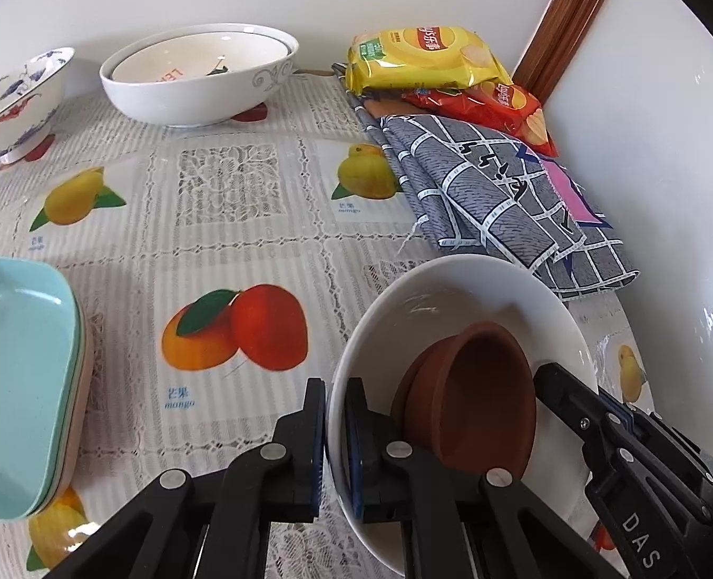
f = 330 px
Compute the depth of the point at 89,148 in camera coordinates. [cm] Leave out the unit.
20.9

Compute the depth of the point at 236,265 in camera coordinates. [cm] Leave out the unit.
19.1

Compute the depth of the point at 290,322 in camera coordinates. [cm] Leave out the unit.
18.3

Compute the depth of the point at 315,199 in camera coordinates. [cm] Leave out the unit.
23.5

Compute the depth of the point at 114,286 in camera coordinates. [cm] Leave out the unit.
16.0

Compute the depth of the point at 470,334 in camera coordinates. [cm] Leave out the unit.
10.8

